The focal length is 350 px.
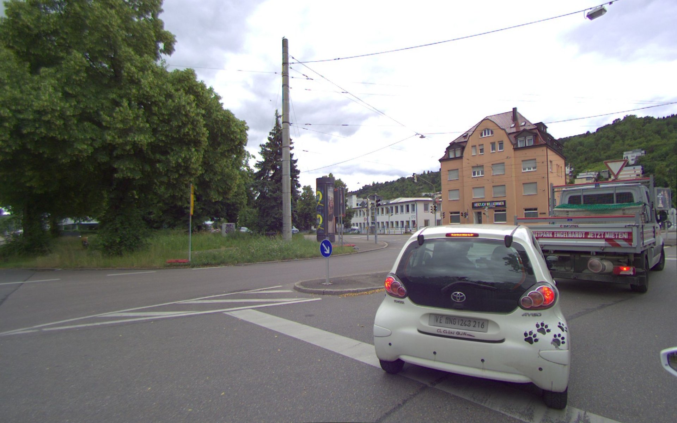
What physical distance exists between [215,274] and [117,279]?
2.60 meters

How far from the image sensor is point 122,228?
16151 millimetres

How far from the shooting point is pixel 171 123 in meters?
15.0

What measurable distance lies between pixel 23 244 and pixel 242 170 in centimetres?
2377

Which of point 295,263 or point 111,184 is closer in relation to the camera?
point 295,263

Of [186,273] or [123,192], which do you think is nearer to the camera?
[186,273]

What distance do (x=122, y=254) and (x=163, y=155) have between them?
4525mm

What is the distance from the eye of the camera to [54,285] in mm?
8910

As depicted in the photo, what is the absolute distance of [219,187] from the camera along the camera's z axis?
19.3 m

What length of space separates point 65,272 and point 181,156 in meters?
6.32

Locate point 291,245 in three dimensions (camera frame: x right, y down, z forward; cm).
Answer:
(-270, 163, 1876)

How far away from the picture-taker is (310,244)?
18.5m

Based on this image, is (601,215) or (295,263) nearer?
(601,215)

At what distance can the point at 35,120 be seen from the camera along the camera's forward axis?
12738 millimetres

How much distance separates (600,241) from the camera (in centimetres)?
656

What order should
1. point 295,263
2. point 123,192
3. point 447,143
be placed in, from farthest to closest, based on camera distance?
point 447,143, point 123,192, point 295,263

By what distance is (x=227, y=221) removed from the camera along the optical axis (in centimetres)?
3292

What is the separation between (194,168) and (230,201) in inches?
855

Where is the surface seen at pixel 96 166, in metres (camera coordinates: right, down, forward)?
(-11.11, -2.09, 15.77)

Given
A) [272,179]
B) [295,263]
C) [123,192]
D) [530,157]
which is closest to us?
[295,263]

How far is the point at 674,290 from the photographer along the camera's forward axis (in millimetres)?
6957

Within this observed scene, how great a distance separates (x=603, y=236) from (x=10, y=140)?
18172mm

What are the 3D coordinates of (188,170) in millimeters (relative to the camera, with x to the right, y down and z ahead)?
(-7067, -1936, 16091)
